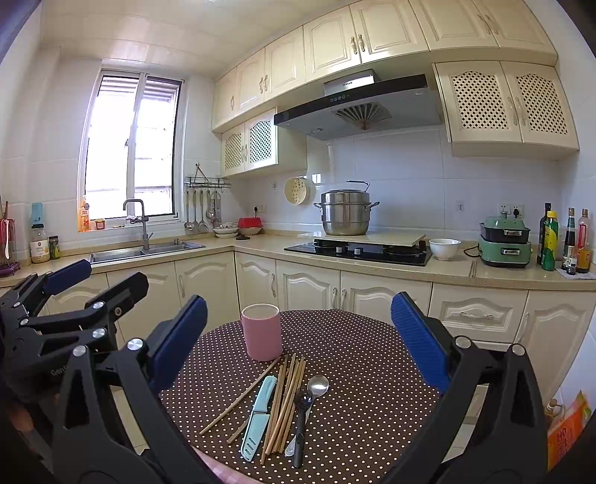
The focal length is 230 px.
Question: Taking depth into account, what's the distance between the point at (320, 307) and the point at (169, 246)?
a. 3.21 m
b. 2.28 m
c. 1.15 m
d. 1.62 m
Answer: c. 1.15 m

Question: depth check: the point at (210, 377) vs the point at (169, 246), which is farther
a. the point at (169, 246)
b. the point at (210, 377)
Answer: a. the point at (169, 246)

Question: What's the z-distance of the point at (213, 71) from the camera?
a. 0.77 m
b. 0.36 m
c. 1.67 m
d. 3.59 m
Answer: c. 1.67 m

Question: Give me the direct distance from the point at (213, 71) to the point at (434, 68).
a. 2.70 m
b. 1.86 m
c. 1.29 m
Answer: b. 1.86 m

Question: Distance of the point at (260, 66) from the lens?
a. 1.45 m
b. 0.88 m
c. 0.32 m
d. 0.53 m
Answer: a. 1.45 m

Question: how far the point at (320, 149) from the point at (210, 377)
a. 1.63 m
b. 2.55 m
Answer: a. 1.63 m

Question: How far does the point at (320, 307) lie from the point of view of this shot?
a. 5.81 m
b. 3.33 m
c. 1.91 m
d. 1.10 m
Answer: d. 1.10 m

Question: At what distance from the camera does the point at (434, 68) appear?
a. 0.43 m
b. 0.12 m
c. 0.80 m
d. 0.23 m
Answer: c. 0.80 m

